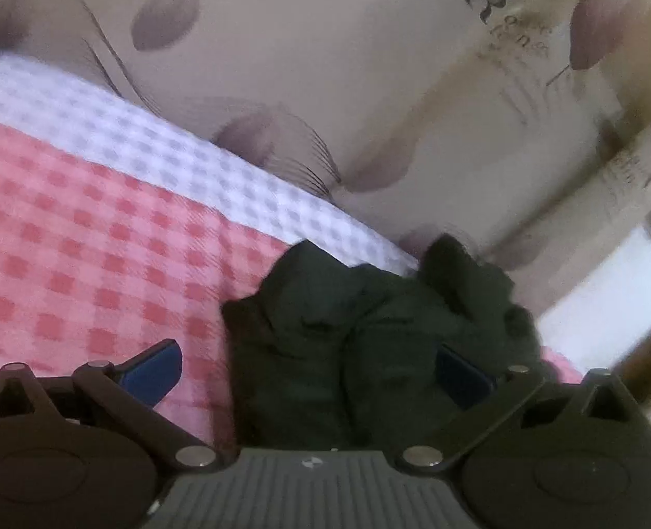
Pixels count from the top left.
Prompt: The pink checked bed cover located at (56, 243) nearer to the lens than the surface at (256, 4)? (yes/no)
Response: Yes.

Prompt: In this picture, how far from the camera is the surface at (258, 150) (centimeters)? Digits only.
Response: 37.6

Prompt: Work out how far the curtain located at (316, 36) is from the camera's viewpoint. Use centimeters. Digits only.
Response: 30.5

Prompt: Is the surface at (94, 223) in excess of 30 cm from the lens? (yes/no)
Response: No.

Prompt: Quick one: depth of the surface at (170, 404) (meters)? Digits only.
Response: 0.155

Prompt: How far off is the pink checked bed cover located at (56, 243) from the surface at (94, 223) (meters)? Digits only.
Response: 0.032

